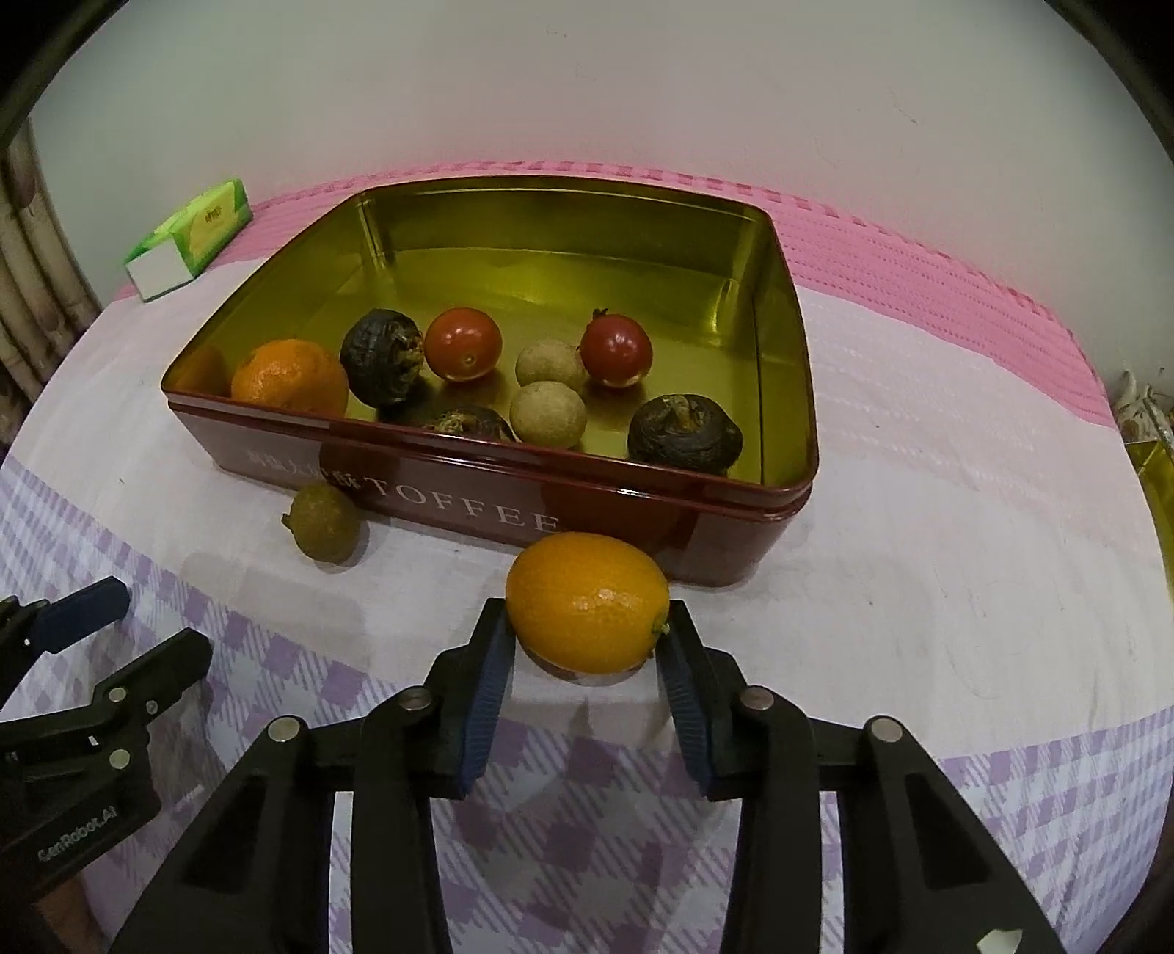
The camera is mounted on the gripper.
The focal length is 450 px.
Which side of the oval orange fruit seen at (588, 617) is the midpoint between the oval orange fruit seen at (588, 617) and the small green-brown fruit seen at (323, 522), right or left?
Left.
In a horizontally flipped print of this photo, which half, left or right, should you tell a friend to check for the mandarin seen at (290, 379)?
Right.
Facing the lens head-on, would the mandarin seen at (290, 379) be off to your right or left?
Right.
